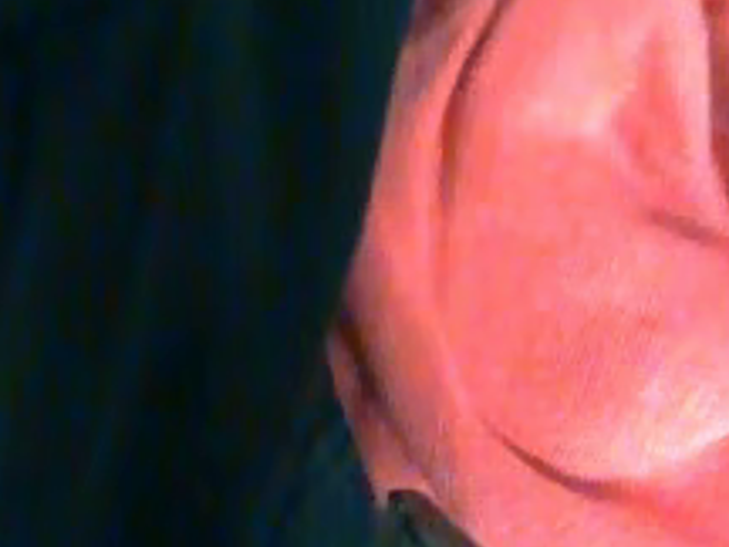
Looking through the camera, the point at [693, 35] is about 16 cm away.
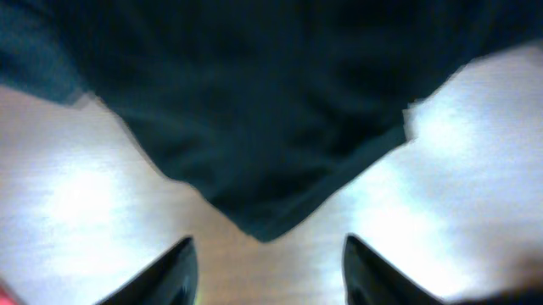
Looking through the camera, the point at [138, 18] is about 15 cm away.
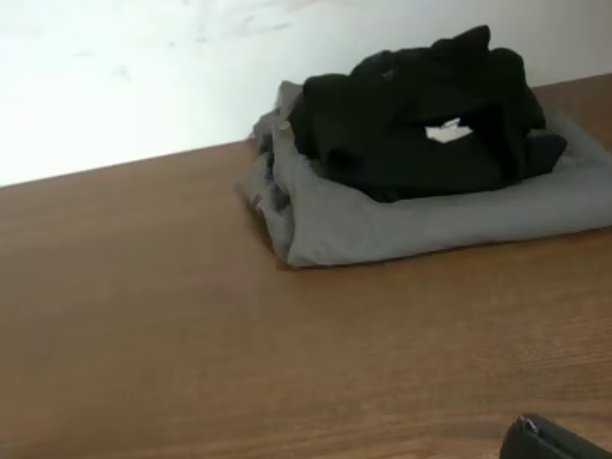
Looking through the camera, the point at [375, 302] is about 37 cm away.
